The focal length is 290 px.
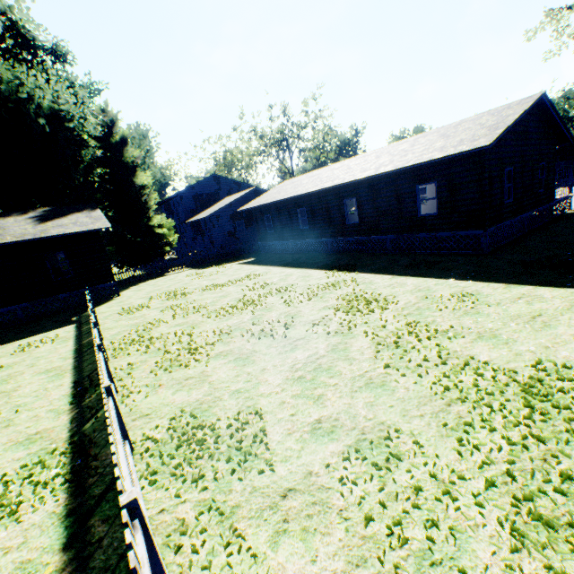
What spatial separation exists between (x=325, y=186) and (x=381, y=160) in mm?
3630

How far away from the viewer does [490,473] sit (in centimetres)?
335

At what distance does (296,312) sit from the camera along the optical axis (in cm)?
995

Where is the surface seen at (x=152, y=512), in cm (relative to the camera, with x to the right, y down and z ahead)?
(-170, 285, 363)

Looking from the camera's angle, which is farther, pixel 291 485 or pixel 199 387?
pixel 199 387

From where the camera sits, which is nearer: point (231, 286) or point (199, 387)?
point (199, 387)

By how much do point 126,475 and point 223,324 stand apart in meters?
7.31

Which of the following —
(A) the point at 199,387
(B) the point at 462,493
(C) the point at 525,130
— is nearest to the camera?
(B) the point at 462,493

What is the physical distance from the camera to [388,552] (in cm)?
279

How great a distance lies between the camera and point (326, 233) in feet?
68.7

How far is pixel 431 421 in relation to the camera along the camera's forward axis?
424 cm

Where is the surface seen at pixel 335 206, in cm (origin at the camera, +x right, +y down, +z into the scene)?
(332, -545, 1947)

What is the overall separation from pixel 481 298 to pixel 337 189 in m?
12.8

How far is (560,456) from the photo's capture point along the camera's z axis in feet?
11.2

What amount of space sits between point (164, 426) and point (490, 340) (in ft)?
22.1

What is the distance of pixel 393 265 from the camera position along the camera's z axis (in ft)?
45.9

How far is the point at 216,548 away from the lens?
3092 mm

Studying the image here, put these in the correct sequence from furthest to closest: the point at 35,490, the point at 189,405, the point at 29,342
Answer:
the point at 29,342 > the point at 189,405 > the point at 35,490

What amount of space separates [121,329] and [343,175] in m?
15.4

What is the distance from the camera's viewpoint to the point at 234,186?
135 feet

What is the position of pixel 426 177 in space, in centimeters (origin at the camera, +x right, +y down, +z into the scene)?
(690, -543, 1420)

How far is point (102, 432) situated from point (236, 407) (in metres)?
2.54

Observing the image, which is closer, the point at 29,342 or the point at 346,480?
the point at 346,480
